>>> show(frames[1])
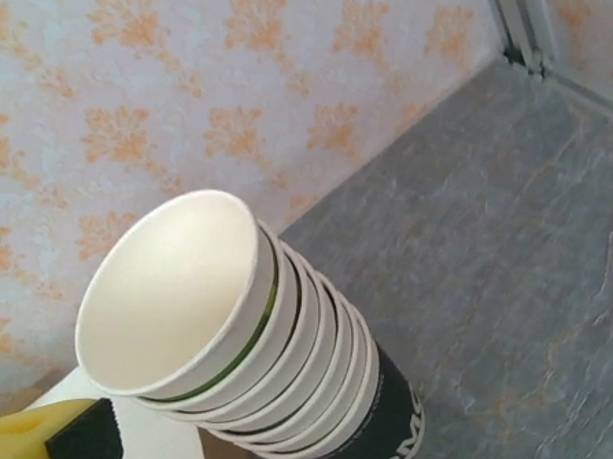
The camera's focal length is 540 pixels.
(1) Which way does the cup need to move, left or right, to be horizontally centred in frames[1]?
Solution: Right.
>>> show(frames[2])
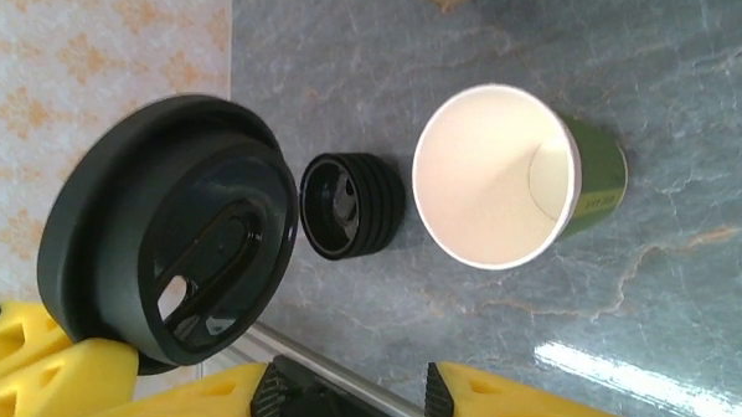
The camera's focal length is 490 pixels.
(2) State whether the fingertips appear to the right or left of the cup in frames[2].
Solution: Left.
